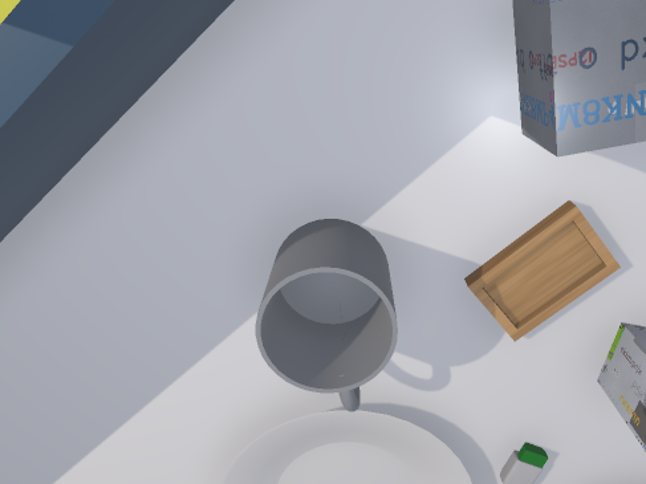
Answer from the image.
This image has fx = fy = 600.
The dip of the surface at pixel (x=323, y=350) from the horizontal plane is 90°.
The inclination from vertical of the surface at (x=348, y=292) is 90°.
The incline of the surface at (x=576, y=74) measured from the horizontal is 0°.
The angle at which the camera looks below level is 70°.
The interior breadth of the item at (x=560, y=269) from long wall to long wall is 2 inches.
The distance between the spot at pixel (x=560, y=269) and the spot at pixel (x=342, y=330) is 6 inches.
